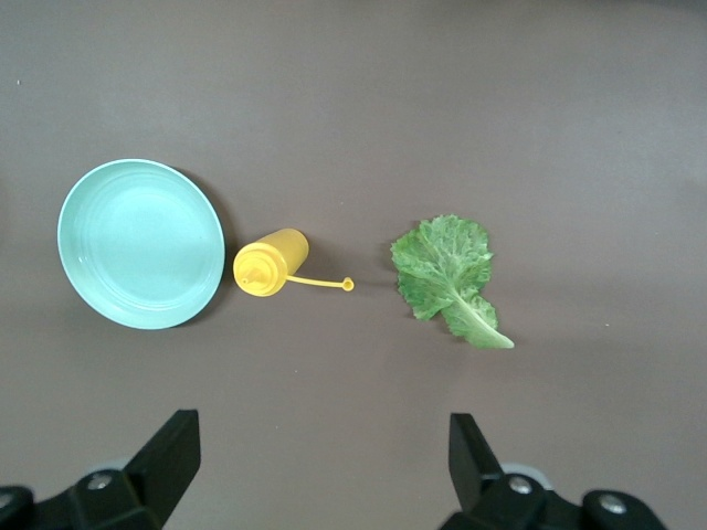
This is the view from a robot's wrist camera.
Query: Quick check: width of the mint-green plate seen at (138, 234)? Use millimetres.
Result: 197
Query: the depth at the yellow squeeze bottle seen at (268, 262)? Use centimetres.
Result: 36
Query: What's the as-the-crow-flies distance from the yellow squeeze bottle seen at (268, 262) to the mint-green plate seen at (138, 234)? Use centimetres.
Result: 24
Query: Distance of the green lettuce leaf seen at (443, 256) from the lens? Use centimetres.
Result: 48
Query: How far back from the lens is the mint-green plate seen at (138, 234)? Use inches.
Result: 20
